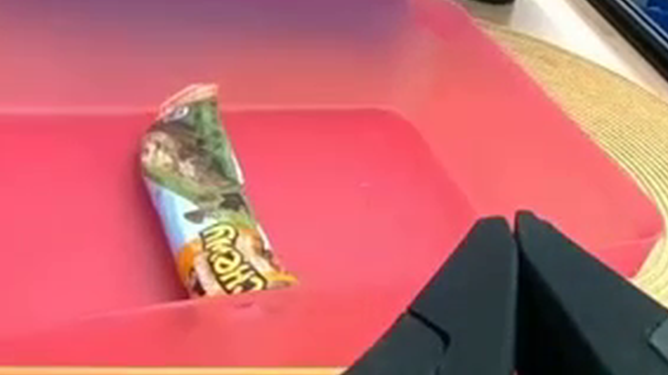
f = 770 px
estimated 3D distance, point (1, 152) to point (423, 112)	19.2 cm.
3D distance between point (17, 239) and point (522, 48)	34.3 cm.
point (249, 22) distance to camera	34.7 cm.
